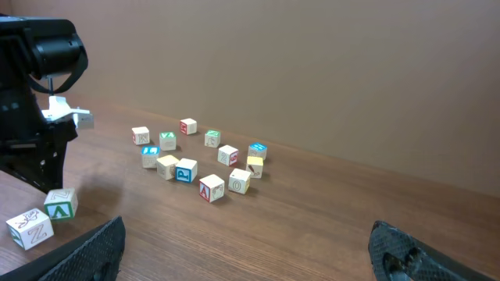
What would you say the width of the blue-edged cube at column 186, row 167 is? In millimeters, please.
Roughly 36 millimeters.
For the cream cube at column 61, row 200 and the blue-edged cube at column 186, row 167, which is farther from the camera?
Looks like the blue-edged cube.
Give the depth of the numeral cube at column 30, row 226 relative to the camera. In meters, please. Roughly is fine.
About 0.28 meters from the camera.
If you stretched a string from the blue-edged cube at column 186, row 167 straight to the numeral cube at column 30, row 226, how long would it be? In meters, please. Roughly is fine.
Roughly 0.21 meters in a straight line.
